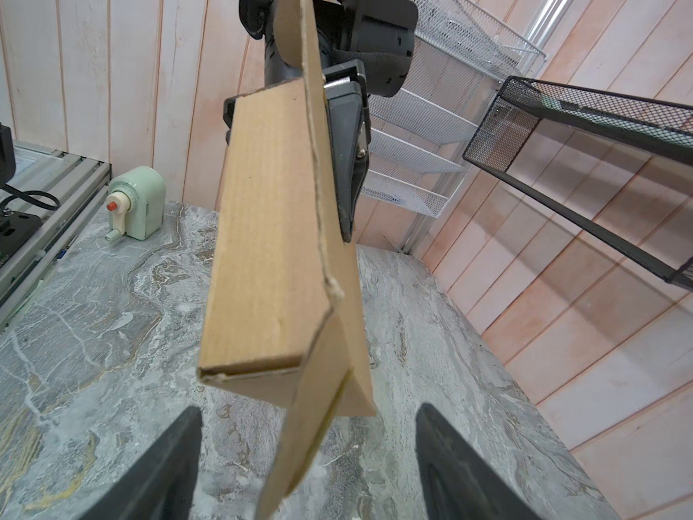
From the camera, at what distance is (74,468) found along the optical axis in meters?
0.202

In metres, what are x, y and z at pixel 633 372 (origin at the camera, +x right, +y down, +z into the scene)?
(0.394, 0.145, 0.460)

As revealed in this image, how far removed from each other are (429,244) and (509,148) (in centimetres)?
28.6

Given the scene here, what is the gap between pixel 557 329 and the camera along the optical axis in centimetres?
54.8

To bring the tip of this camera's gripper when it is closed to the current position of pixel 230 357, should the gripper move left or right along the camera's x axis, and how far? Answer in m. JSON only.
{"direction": "left", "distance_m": 0.023}

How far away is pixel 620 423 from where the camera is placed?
18.09 inches

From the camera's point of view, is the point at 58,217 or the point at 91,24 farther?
the point at 91,24

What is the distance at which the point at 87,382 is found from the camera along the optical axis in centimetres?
24.6

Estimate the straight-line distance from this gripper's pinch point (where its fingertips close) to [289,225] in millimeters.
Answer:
63

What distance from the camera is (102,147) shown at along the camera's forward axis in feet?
1.688

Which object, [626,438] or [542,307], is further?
[542,307]

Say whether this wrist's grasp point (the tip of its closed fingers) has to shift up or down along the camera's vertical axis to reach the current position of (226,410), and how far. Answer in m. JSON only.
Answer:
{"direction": "down", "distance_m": 0.094}

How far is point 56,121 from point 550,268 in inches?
37.07

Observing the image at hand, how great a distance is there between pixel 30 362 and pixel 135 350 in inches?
3.33

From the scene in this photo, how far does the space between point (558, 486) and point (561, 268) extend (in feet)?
1.033

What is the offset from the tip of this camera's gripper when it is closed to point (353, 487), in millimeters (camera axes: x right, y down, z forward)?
(16, 157, 194)

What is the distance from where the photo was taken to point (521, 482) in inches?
15.22

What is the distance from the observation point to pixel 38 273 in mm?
302

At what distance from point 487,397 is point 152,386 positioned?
1.534ft

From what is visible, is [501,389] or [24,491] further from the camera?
[501,389]

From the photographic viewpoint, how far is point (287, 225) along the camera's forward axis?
0.339 feet

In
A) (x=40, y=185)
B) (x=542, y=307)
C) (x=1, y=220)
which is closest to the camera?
(x=1, y=220)

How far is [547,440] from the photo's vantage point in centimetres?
46.8

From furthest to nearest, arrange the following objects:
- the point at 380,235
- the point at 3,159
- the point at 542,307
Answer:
the point at 380,235
the point at 542,307
the point at 3,159

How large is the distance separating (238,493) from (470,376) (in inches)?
15.44

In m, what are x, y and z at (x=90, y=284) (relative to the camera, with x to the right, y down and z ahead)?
(-0.316, 0.028, 0.322)

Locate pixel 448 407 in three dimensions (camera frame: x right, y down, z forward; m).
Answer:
(0.138, 0.192, 0.428)
